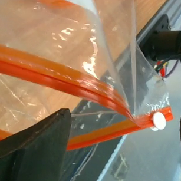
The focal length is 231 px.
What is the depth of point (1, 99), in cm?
23.6
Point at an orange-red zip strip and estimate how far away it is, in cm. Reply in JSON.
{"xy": [39, 69], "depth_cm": 9.5}
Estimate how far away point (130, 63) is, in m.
0.432
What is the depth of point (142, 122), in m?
0.194
